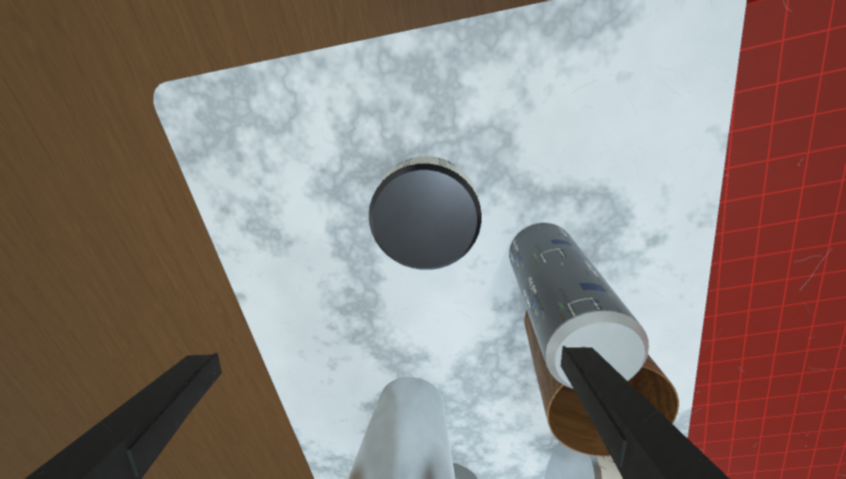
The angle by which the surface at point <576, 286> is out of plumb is 0 degrees.
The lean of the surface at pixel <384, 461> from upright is 6 degrees.
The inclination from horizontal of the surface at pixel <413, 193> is 0 degrees.
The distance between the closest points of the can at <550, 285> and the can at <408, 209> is 1.3 inches.
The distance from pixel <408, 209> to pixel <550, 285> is 4.4 inches.
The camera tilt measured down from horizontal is 66 degrees.
